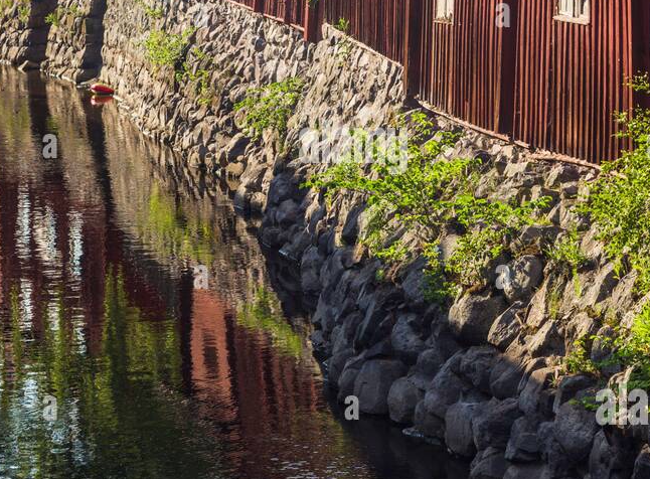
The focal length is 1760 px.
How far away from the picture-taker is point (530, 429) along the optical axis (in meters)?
17.3

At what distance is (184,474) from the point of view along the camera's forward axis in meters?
18.6

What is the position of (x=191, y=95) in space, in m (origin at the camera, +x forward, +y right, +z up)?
(40.29, -3.05, 3.30)

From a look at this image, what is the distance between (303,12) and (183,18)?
885cm

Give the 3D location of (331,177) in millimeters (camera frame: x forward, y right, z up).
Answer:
(26174, 97, 919)

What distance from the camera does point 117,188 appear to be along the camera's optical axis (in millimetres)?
34899

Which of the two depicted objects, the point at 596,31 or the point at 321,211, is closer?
the point at 596,31

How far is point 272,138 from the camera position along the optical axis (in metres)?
34.2

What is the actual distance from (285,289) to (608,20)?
8.79 metres

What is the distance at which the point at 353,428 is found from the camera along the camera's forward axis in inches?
793

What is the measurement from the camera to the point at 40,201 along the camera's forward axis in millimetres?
33426

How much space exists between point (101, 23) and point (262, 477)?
34.9 meters

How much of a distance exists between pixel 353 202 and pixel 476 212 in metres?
5.04

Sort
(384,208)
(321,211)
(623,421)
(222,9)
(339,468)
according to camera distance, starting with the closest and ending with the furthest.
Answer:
(623,421), (339,468), (384,208), (321,211), (222,9)

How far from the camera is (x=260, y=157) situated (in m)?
34.4

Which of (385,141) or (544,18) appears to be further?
(385,141)

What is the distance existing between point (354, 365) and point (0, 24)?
127 feet

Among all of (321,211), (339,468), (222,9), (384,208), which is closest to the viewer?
(339,468)

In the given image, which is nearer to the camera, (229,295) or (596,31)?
(596,31)

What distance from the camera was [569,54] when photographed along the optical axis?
20.9 metres

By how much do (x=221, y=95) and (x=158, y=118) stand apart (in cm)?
301

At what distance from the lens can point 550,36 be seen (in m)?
21.5

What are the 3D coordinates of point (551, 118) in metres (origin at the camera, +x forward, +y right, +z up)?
(21.35, 2.75, 1.47)
